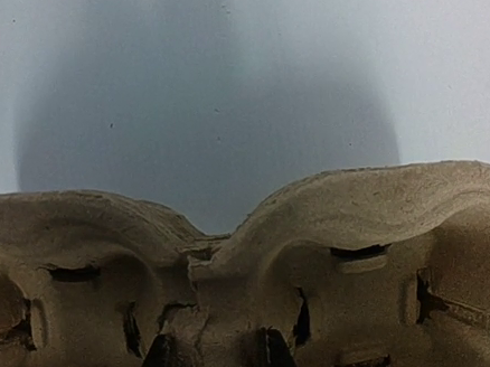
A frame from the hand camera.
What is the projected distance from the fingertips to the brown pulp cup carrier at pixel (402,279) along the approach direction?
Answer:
33 mm
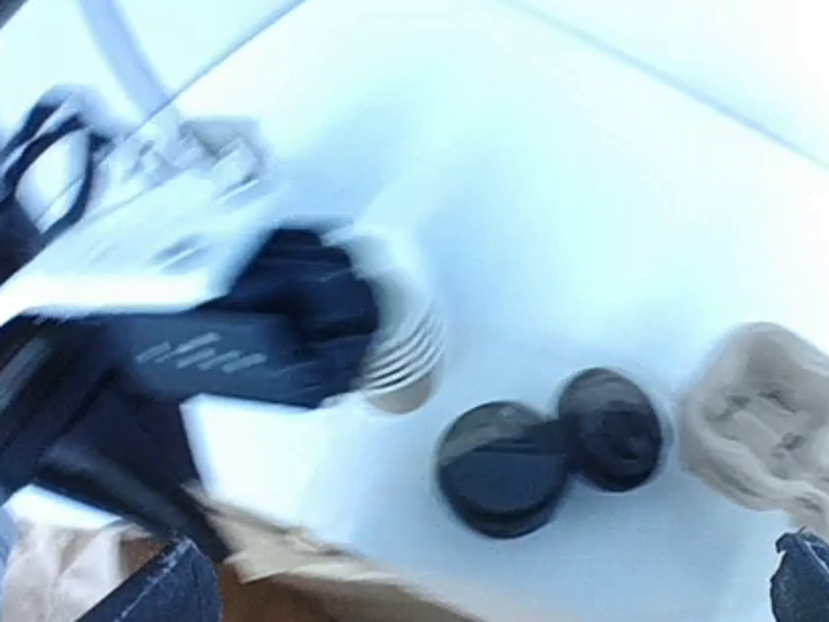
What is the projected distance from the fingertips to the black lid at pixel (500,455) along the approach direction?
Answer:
264 mm
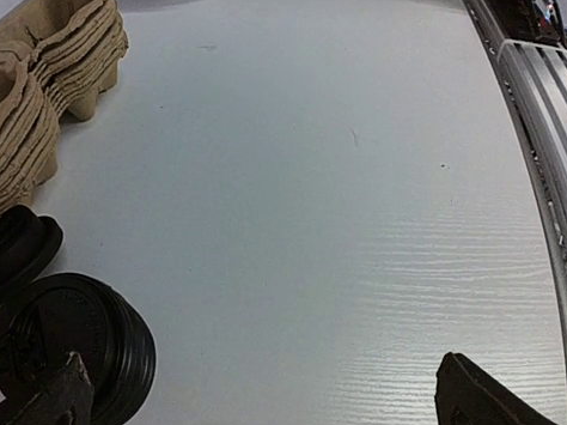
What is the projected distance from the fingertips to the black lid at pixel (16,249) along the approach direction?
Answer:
103 mm
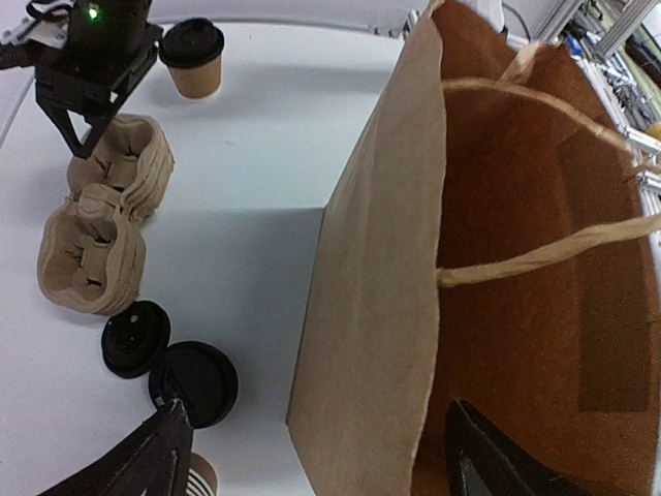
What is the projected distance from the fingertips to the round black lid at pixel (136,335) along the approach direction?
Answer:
179 mm
